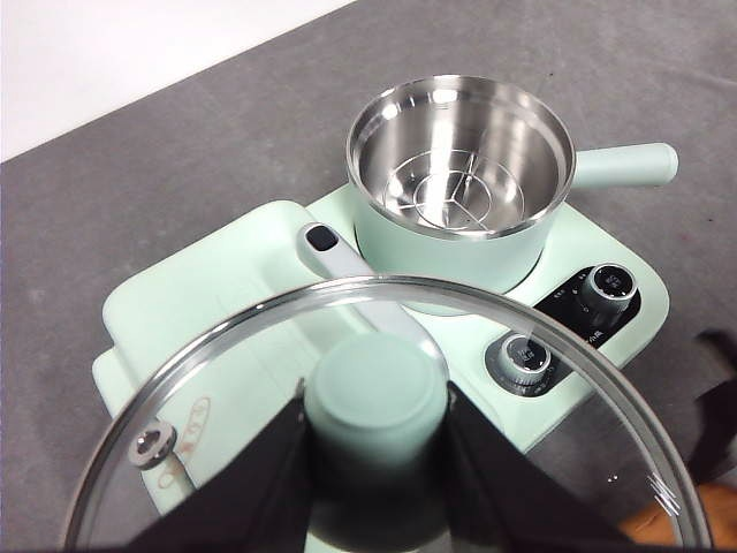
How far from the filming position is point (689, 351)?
1.386 feet

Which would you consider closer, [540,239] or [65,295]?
[540,239]

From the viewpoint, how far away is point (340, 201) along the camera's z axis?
45.1cm

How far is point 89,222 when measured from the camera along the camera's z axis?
1.710 ft

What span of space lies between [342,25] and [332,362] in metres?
0.693

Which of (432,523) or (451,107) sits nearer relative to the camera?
(432,523)

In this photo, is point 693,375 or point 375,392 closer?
point 375,392

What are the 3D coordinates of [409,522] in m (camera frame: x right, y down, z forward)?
(0.006, 0.048, 0.102)

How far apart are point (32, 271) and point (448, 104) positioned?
40.6cm

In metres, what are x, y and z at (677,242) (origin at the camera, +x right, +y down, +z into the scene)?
(0.276, -0.032, 0.483)

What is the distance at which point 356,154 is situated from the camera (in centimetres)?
37.1

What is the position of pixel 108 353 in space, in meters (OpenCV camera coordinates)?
(-0.180, 0.051, 0.353)

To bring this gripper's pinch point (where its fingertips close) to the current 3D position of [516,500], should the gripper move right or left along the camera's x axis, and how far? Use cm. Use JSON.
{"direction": "right", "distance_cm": 1.9}

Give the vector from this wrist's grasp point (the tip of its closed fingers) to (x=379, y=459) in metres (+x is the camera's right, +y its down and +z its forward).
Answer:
(-0.001, 0.003, -0.028)

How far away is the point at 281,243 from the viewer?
390mm

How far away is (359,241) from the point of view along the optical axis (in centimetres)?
40.5

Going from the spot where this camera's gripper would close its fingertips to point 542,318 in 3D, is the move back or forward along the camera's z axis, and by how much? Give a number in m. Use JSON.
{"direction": "forward", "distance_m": 0.044}

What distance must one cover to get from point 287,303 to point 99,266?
1.290 feet

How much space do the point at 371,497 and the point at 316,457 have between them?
0.043ft

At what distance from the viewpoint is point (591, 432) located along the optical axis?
1.273ft

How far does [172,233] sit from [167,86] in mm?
238

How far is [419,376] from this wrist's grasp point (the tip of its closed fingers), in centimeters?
2.6

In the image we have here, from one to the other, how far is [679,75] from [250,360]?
592 mm

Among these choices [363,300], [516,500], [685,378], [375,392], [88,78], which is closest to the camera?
[516,500]

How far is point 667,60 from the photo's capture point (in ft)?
2.071

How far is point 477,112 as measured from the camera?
0.412 m

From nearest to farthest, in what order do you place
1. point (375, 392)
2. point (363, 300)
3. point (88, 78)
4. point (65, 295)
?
point (375, 392) < point (363, 300) < point (65, 295) < point (88, 78)
